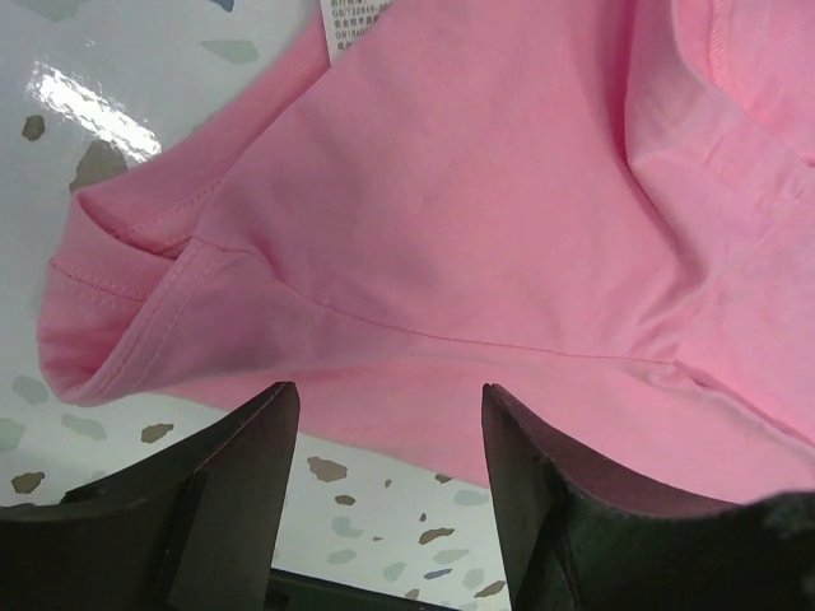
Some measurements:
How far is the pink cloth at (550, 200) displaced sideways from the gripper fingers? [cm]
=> right: 6.0 cm
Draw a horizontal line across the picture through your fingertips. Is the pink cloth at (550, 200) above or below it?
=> above
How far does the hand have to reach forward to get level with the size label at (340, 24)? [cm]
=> about 7.6 cm
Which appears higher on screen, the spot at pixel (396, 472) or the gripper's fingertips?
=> the gripper's fingertips
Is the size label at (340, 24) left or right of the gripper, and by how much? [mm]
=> left: 13 mm
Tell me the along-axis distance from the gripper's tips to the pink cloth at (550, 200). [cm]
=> about 7.6 cm
